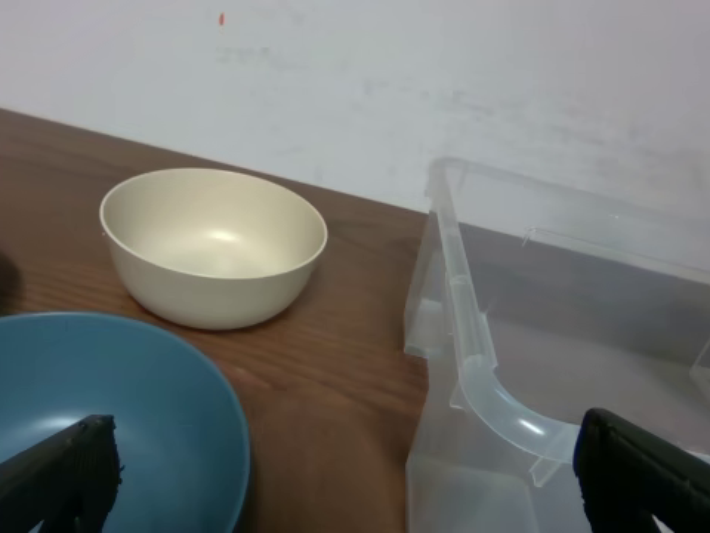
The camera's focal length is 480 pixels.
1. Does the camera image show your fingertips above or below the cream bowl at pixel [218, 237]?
Below.
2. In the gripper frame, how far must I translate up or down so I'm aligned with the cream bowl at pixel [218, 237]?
96 millimeters down.
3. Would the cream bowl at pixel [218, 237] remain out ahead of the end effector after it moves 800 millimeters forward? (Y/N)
N.
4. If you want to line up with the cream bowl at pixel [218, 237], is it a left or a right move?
Left.
